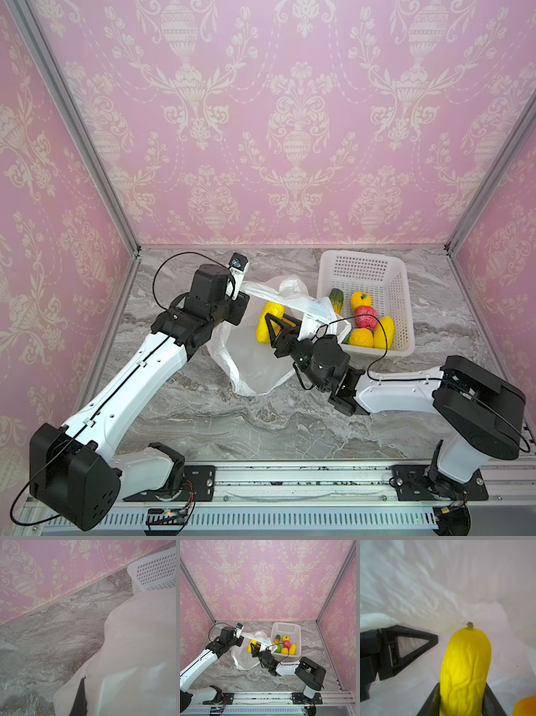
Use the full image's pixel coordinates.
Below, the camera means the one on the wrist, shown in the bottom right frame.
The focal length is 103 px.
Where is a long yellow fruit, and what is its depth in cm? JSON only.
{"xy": [464, 666], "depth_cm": 6.9}
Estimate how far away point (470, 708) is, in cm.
6.5
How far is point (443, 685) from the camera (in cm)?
7.2
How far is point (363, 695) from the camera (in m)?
0.10
